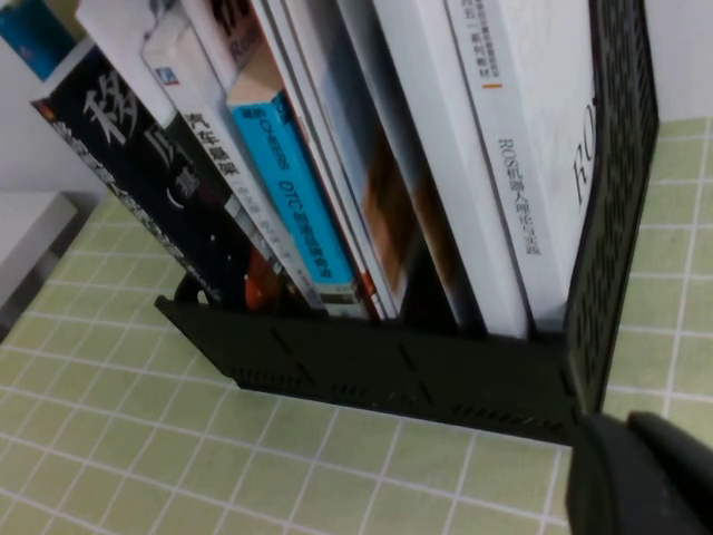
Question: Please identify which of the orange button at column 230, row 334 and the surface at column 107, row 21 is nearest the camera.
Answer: No orange button in this image

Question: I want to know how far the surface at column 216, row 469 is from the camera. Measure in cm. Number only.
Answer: 46.2

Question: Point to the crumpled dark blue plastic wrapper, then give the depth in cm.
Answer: Not in the image

